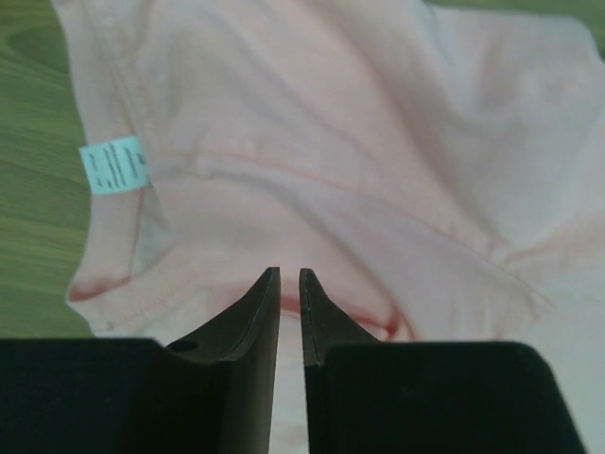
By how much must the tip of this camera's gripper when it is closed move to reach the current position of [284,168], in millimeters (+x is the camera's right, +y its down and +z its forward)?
(-4, -50, 38)

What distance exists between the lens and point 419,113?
174mm

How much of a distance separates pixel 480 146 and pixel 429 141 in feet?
0.080

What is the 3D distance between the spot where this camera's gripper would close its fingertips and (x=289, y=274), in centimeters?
5.4

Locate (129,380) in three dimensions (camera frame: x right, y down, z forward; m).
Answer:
(-0.015, 0.013, 0.032)

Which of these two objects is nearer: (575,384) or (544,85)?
(544,85)

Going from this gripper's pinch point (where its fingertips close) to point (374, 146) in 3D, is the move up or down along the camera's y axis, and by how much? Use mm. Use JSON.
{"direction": "up", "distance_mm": 60}

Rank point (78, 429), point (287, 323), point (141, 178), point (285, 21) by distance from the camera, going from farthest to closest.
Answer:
1. point (287, 323)
2. point (141, 178)
3. point (285, 21)
4. point (78, 429)

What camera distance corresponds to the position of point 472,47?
16.8 cm

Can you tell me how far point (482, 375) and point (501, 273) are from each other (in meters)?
0.188

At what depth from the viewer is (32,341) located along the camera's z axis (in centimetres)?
3.4

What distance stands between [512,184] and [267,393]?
0.152 m

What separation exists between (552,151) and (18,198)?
276 millimetres

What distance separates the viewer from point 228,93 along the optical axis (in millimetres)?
175

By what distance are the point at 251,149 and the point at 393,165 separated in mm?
70

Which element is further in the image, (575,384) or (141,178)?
(575,384)

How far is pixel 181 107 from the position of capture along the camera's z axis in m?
0.178

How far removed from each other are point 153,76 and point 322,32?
8.2 cm

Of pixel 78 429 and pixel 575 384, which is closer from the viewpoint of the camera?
pixel 78 429

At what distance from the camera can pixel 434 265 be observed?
0.195 m

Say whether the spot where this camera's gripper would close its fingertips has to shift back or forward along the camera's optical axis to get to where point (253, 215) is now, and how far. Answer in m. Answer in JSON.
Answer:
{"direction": "forward", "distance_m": 0.046}

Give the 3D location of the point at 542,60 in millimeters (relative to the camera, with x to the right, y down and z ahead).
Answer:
(109, -79, 168)

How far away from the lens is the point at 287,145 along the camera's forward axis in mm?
183

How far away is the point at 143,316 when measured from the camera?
0.697ft

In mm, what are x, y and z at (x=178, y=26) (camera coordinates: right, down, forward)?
(-58, -93, 167)

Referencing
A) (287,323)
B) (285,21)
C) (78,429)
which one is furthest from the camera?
(287,323)

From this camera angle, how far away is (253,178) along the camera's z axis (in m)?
0.189
